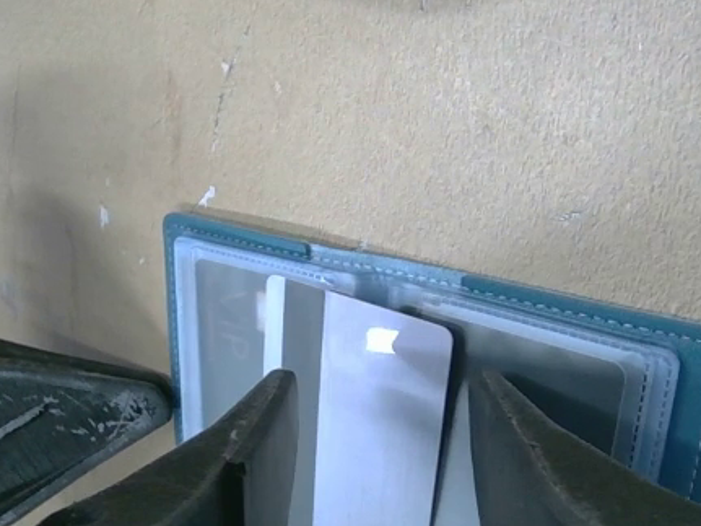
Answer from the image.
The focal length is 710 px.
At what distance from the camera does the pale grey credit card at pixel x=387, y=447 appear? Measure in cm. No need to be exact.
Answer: 17 centimetres
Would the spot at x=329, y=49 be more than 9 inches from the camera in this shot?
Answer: nope
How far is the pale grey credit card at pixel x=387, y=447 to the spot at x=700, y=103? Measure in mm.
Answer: 104 millimetres
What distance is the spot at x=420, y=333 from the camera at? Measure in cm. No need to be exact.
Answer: 16 centimetres
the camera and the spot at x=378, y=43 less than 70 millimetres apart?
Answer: nope
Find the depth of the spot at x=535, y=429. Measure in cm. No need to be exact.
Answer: 10 centimetres
